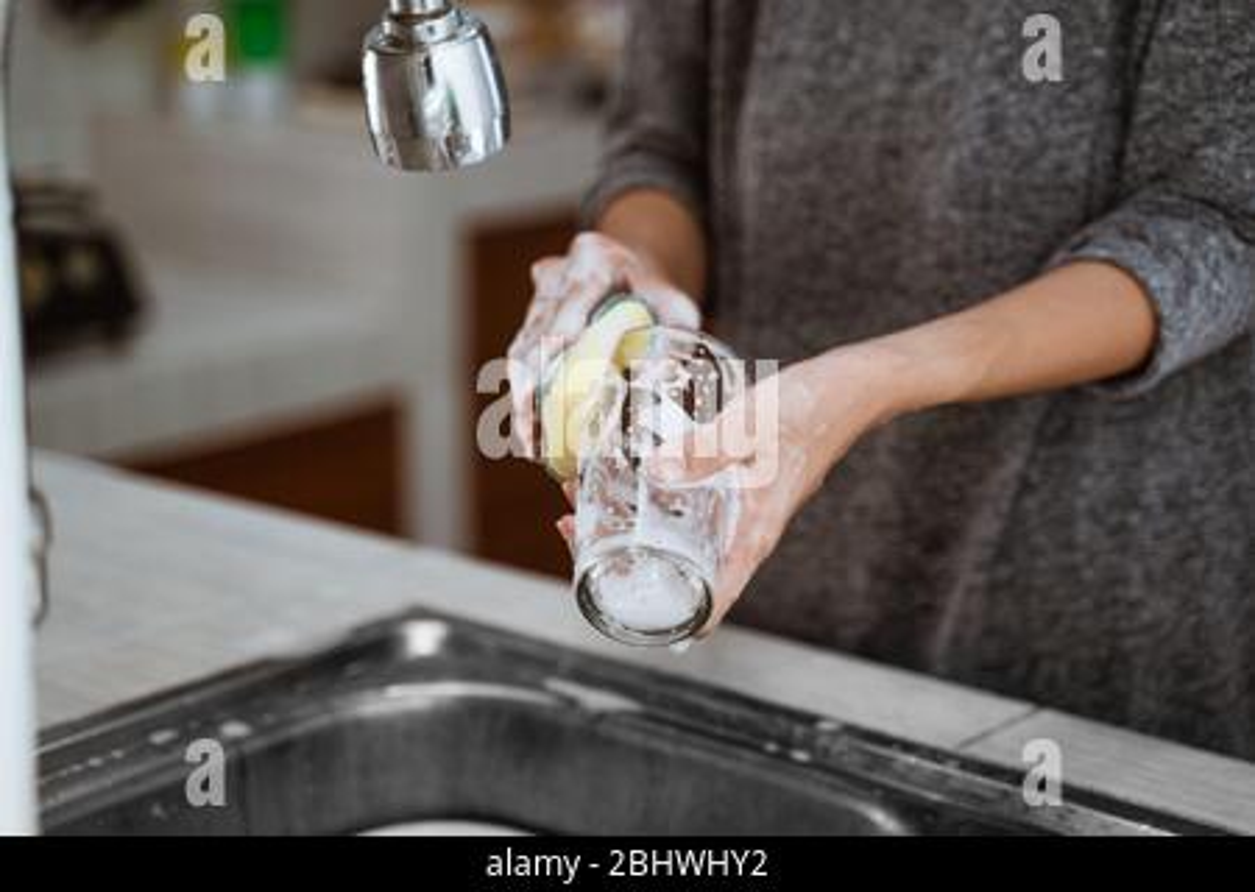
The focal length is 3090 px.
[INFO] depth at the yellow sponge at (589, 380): 1.34 m
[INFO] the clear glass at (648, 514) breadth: 0.06 m
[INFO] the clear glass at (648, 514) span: 0.13 m
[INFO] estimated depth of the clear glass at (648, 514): 1.26 m
